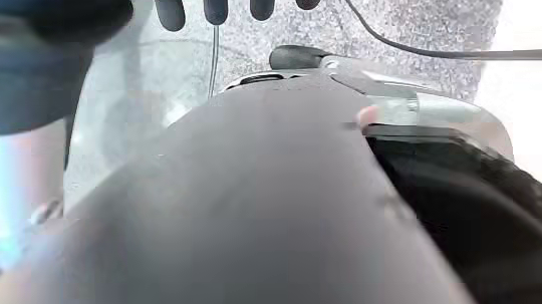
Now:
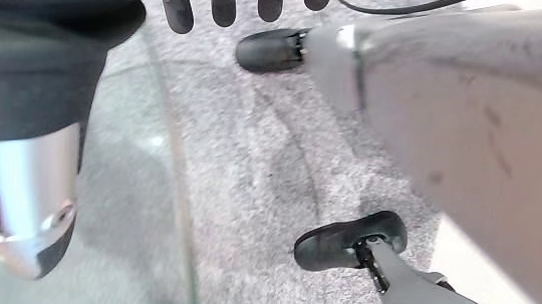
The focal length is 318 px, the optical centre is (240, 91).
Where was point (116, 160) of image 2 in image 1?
[152, 113]
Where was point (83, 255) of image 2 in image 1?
[101, 180]
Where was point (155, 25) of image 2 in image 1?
hidden
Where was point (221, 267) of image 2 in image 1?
hidden
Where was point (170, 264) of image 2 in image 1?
hidden
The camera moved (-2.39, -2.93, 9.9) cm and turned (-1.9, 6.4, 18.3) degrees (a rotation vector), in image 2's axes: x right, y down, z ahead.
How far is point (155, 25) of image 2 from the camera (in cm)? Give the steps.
Match in image 1: hidden, so can't triangulate
Depth by eye ~ 56.2 cm
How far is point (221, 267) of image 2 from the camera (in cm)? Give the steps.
Match in image 1: hidden, so can't triangulate
Depth by eye ~ 62.2 cm
